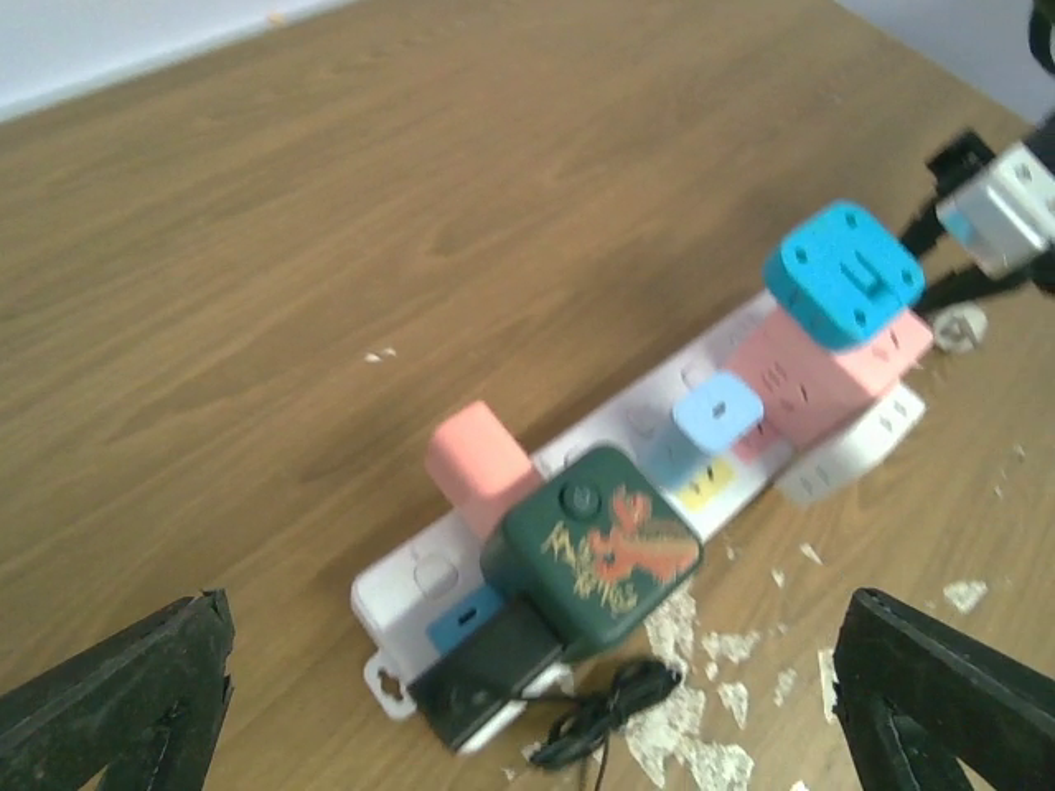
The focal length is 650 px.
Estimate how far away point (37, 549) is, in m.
0.263
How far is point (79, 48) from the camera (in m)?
0.398
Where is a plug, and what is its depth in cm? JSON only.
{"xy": [841, 272], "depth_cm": 27.3}
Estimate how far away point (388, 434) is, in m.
0.319
